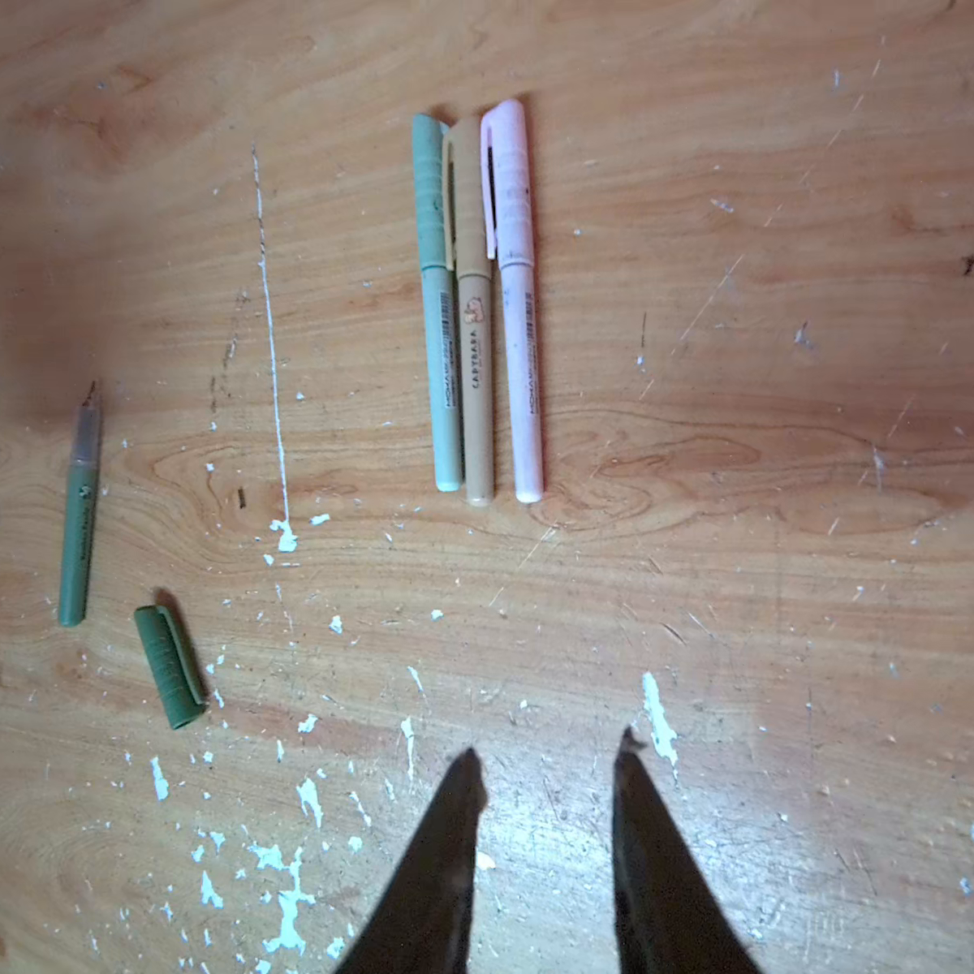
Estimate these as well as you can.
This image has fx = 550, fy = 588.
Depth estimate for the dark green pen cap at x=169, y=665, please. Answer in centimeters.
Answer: 25.9
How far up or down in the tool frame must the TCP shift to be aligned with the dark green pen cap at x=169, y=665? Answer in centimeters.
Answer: down by 10.6
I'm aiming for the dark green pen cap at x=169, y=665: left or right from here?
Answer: left
